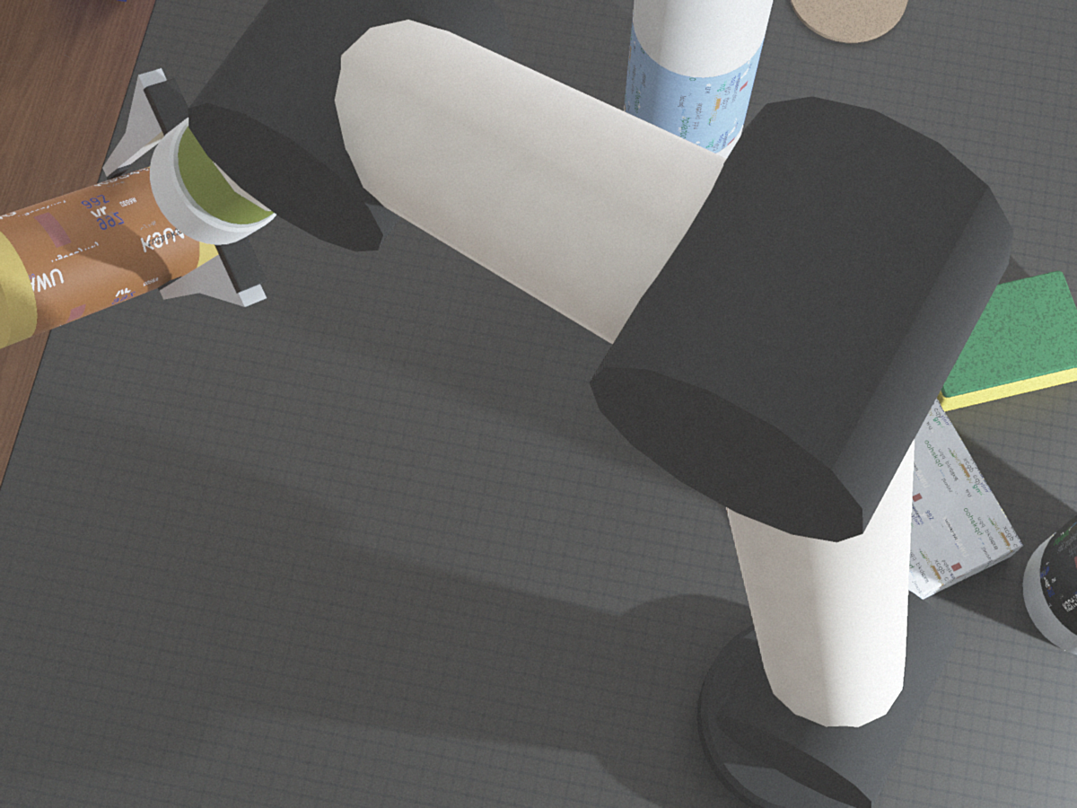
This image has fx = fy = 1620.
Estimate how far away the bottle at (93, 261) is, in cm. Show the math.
Actual size ≈ 6.2 cm
Endpoints: (68, 194), (111, 305)
Apparent size = √((111 − 68)² + (305 − 194)²) = 119 px
Distance from the camera = focal length × actual size / apparent size = 1620 × 6.2 / 119 = 84.4 cm
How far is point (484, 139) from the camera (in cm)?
58.8
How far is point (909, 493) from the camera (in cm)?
62.1
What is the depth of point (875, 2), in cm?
124.2
